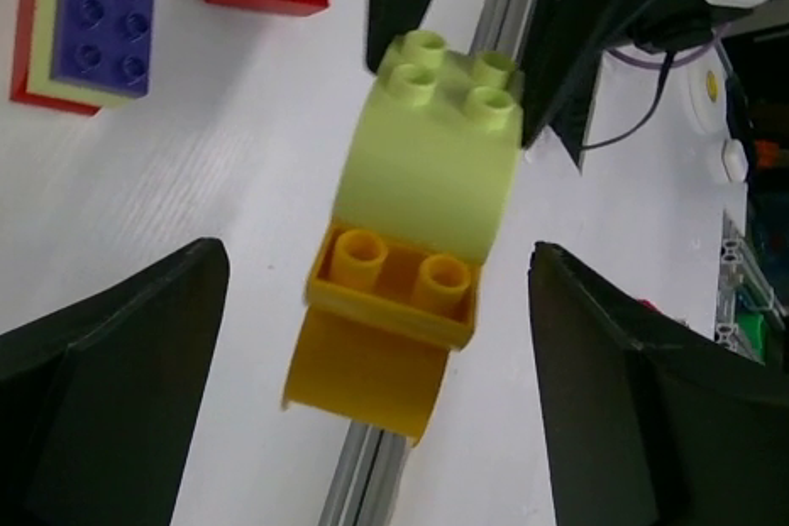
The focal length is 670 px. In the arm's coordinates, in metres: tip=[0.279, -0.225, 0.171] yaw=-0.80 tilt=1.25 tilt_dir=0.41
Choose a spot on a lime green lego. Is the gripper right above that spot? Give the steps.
Lime green lego: pixel (435, 146)
Spot straight below the gripper: (365, 259)
Offset right in the picture ≈ -0.009 m (measured in the arm's xy plane; from this camera angle, the point appears right of the landing spot)
Offset up in the picture ≈ 0.020 m
Picture right, in the arm's axes = (cos(yaw), sin(yaw)) = (cos(-0.80), sin(-0.80)) = (0.697, -0.717)
Picture up, in the arm's axes = (-sin(yaw), cos(yaw)) = (0.717, 0.697)
Move = offset right * picture right + offset up * picture up = -0.009 * (0.697, -0.717) + 0.020 * (0.717, 0.697) = (0.008, 0.020) m
New position = tip + move = (0.279, -0.225) + (0.008, 0.020) = (0.287, -0.205) m
Distance to move = sqrt(0.008^2 + 0.020^2) = 0.022 m
Lined up (within 0.02 m)? 0.022 >= 0.02, so no
